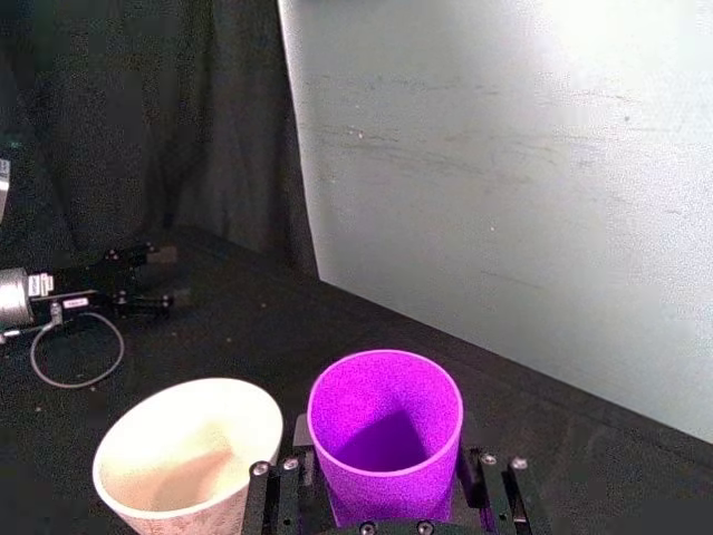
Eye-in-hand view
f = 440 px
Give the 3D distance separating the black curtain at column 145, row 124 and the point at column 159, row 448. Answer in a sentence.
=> The distance is about 71.7 centimetres.
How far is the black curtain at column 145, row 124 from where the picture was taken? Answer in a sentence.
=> I'd estimate 87.0 centimetres.
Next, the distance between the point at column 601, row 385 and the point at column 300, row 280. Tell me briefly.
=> Roughly 56.3 centimetres.
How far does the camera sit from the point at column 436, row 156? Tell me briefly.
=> Somewhere near 83.5 centimetres.
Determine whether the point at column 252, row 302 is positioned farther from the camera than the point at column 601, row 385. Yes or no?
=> No
